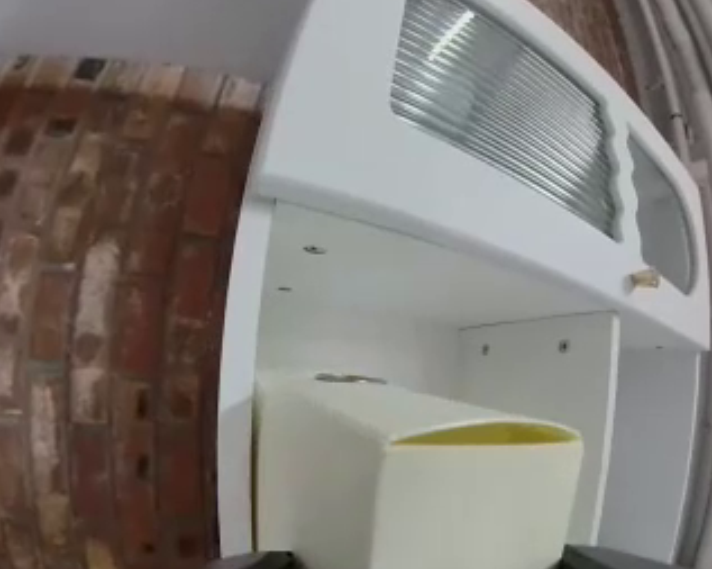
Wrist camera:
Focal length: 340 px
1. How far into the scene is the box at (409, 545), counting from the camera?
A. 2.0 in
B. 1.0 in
A. 2.0 in
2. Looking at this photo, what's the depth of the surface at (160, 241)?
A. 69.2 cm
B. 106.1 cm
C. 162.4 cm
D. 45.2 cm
D. 45.2 cm
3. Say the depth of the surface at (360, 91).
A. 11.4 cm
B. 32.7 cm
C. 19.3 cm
C. 19.3 cm
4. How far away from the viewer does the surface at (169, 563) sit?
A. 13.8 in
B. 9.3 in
A. 13.8 in
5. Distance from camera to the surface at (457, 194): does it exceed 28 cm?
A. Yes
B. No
B. No
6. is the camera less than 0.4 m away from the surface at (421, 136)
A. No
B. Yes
B. Yes
